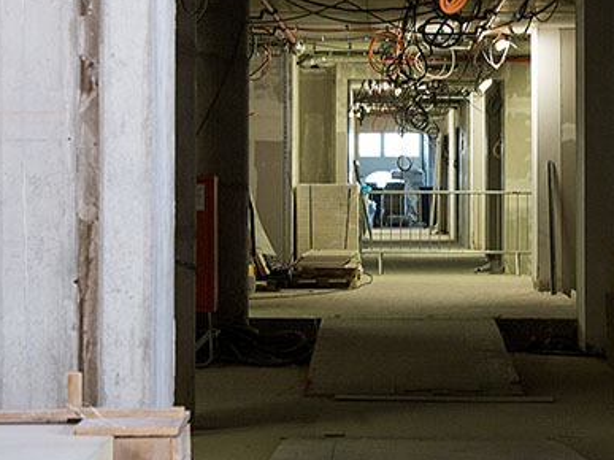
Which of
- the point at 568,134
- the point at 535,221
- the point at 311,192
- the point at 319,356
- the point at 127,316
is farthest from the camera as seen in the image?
the point at 311,192

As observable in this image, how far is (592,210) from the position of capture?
1017 cm

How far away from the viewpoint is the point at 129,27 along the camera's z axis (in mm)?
3281

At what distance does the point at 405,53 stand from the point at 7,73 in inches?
433

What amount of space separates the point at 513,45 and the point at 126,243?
34.5ft

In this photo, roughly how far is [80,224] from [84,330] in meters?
0.31

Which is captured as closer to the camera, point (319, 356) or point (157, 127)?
point (157, 127)

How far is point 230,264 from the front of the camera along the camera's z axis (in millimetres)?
11292

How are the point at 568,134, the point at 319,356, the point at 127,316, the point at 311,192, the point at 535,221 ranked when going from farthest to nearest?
the point at 311,192, the point at 535,221, the point at 568,134, the point at 319,356, the point at 127,316

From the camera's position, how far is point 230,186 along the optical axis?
37.6 ft

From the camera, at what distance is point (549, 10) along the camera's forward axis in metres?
11.0

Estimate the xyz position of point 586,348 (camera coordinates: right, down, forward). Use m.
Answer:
(2.62, 1.11, 10.53)

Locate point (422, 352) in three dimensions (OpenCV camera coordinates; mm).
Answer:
(949, 999, 9277)

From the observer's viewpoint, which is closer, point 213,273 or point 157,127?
point 157,127

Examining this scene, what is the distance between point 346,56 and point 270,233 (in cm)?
326

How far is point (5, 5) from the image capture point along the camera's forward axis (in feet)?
11.0

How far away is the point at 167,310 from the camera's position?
11.6 feet

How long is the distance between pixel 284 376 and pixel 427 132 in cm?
1991

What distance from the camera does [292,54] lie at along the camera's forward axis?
51.3ft

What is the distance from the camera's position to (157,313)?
11.2 ft

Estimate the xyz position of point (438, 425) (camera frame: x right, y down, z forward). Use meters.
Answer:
(0.83, 1.22, 7.14)

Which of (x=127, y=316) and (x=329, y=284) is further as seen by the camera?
(x=329, y=284)

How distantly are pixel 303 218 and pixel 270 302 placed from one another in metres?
3.74
